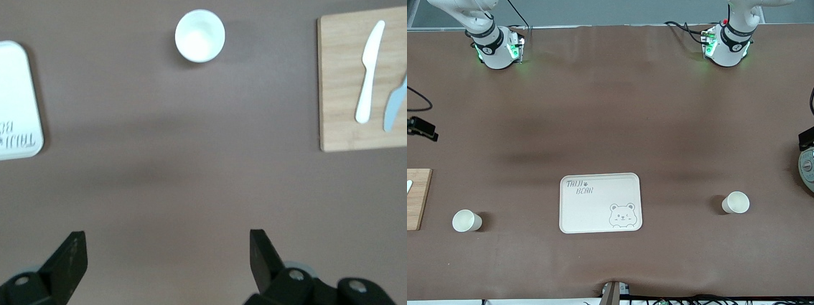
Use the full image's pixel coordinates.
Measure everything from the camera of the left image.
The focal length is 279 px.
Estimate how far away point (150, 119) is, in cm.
53.0
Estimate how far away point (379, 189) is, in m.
0.52
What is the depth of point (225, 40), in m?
0.50
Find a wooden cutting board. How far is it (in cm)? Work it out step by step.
Position in the image: (342, 82)
Opposite edges: (365, 11), (368, 149)
Size in the image = √((368 − 365)² + (149 − 11)²) = 138 px
Real size ≈ 23.9 cm
Distance from the camera = focal length × real size / size in the image = 279 × 23.9 / 138 = 48.3 cm
